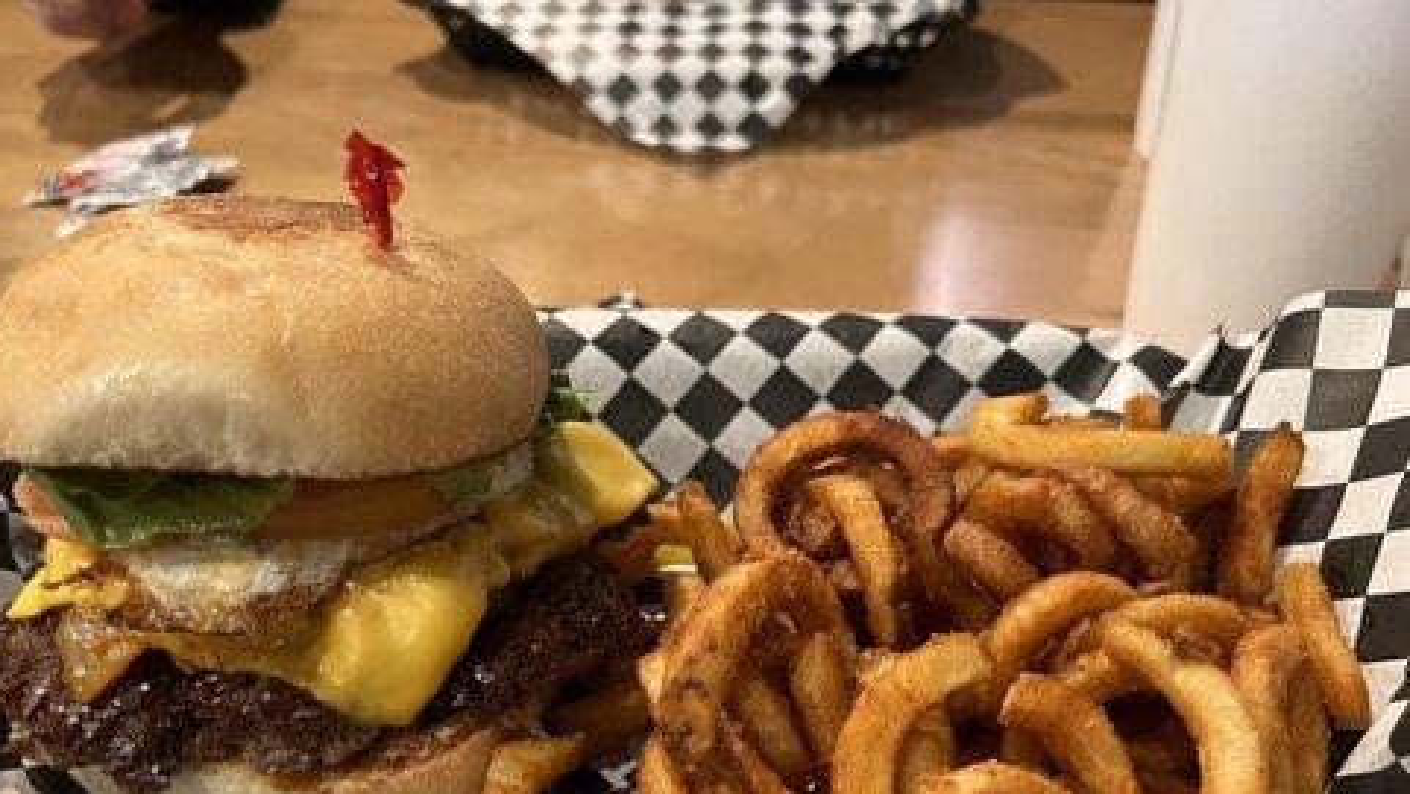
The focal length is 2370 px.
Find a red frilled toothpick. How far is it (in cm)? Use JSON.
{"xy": [373, 183], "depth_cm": 43.9}
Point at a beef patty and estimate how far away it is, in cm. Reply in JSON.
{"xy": [288, 713], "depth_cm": 42.9}
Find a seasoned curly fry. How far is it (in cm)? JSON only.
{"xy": [1259, 517], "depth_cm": 45.5}
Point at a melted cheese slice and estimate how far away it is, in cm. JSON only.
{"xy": [405, 587], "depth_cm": 43.2}
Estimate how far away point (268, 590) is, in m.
0.425
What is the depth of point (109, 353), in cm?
41.5
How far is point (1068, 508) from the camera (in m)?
0.436
